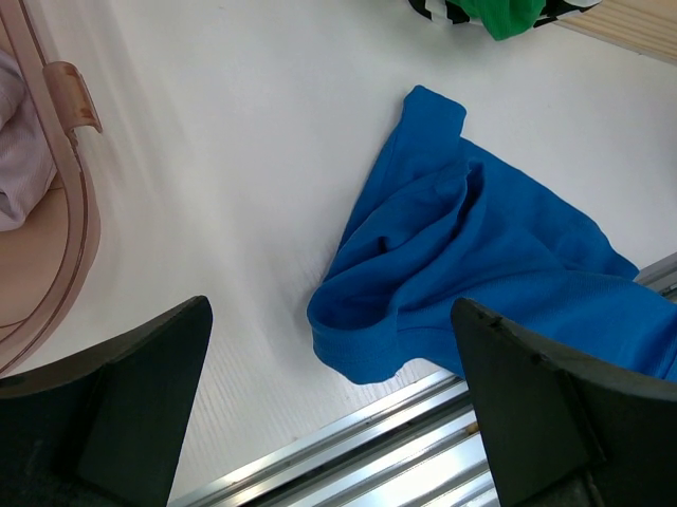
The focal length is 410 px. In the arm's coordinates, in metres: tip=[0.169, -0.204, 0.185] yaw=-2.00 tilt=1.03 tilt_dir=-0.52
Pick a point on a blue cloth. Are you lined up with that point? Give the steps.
Blue cloth: pixel (476, 255)
Going straight down, the gripper lands at: (307, 315)
Offset right in the image ≈ 0.132 m
Offset up in the image ≈ 0.048 m
Image right, in the arm's axes = (cos(yaw), sin(yaw)) = (cos(-2.00), sin(-2.00)) = (-0.416, -0.909)
Image up, in the arm's axes = (-sin(yaw), cos(yaw)) = (0.909, -0.416)
Move = offset right × image right + offset up × image up = 0.132 × (-0.416, -0.909) + 0.048 × (0.909, -0.416) = (-0.011, -0.140) m
New position = tip + move = (0.169, -0.204) + (-0.011, -0.140) = (0.158, -0.344) m
Distance to move = √((-0.011)² + (-0.140)²) = 0.140 m
Lined up (within 0.02 m)? 0.140 ≥ 0.02, so no
